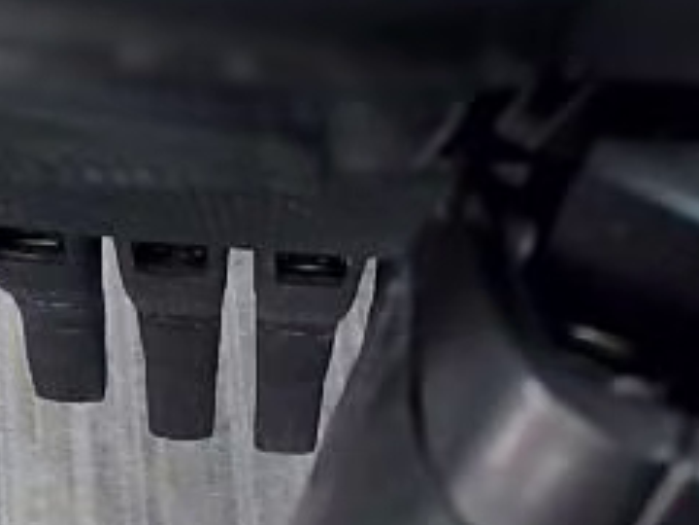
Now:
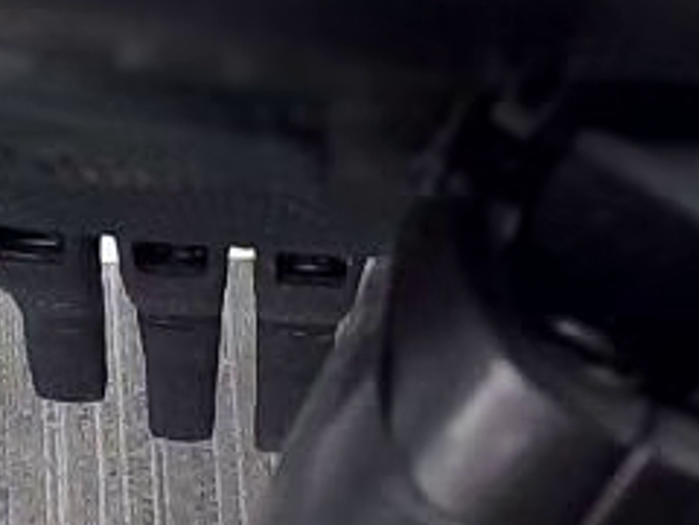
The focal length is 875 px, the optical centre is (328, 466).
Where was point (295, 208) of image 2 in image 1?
on the gripper
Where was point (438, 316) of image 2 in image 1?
on the gripper
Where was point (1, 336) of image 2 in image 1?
hidden
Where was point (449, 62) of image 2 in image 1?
on the gripper
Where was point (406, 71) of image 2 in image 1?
on the gripper
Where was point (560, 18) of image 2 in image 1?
on the gripper
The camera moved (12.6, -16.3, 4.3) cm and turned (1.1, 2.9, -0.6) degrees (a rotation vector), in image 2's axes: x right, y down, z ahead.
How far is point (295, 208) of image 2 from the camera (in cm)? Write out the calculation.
Match in image 1: it moves with the camera, so can't triangulate
Depth by eye ~ 6.9 cm
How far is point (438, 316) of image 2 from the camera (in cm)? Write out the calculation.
Match in image 1: it moves with the camera, so can't triangulate
Depth by eye ~ 4.9 cm
